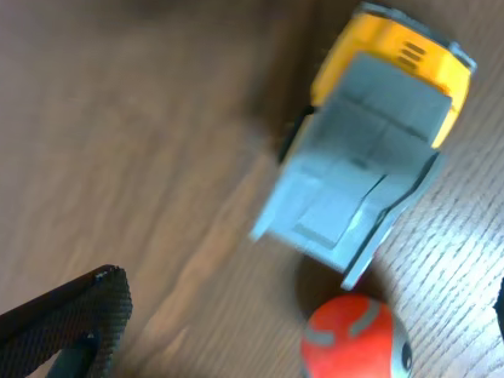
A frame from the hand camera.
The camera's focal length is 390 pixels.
Determine how far the end effector tips are from the red ball.
Options: 102 millimeters | 64 millimeters
102 millimeters
